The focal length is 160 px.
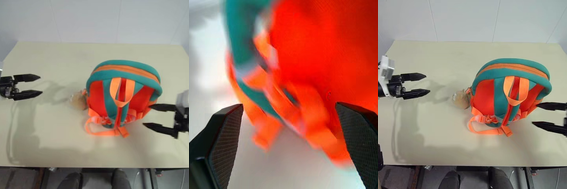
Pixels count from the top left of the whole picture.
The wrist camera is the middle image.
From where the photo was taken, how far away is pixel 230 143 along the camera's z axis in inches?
3.04

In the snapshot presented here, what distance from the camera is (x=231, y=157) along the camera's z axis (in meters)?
0.08

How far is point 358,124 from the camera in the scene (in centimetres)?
7.6

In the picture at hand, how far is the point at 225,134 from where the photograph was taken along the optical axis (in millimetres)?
71

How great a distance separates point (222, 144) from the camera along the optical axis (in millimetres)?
67

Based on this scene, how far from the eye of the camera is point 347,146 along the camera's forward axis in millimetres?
90

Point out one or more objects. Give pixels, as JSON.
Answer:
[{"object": "backpack", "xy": [319, 58]}]

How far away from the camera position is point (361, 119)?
0.241 ft

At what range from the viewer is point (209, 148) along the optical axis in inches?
2.28

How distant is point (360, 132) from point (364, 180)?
23 mm

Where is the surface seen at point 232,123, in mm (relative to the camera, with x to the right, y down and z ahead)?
(-27, 15, 81)

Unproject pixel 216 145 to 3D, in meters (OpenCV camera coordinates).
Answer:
(-0.027, 0.021, 0.062)
